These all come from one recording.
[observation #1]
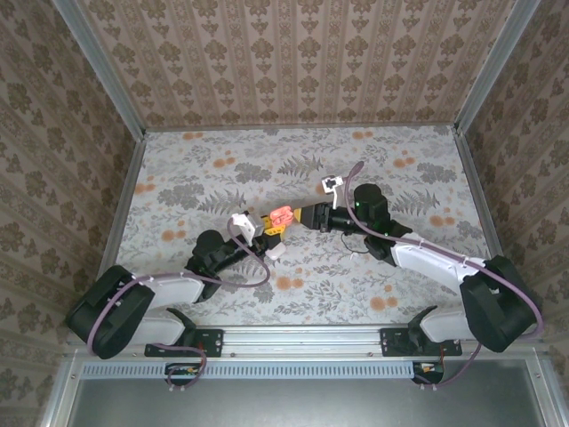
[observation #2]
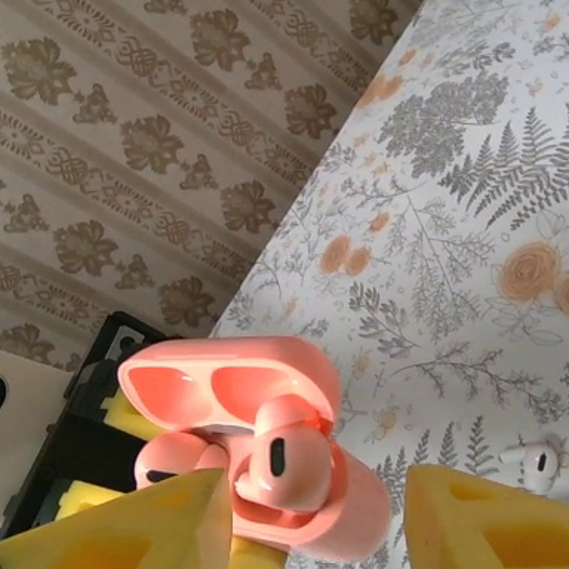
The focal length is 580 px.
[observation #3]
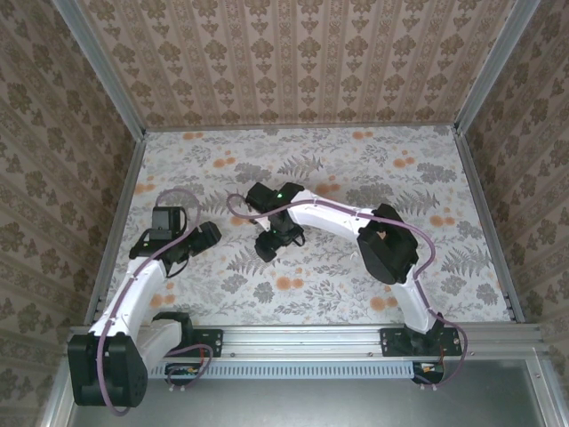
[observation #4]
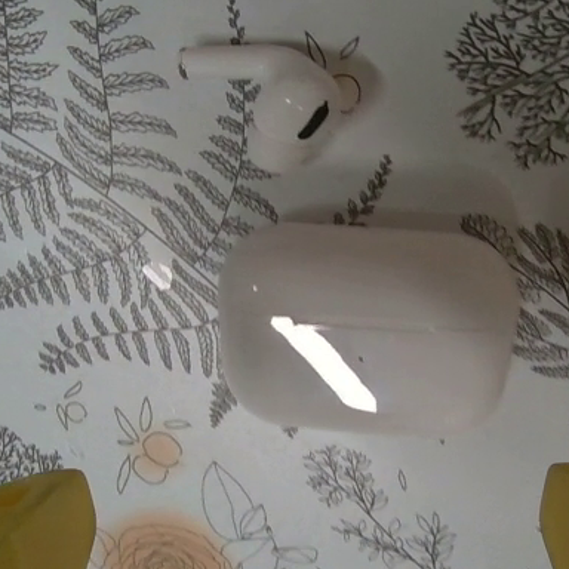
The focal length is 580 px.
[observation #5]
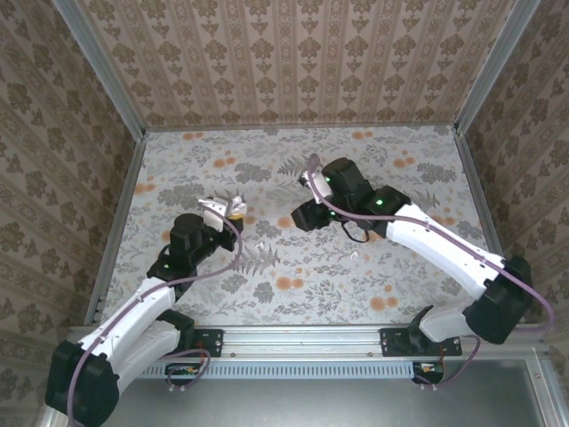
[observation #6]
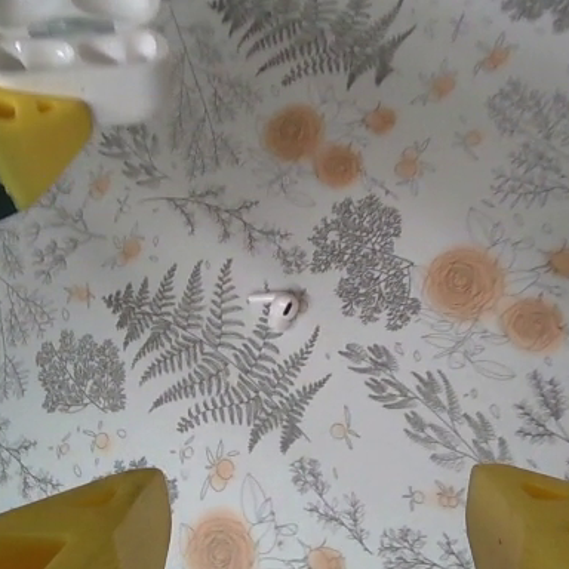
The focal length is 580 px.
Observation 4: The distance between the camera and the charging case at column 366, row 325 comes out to 11 cm.
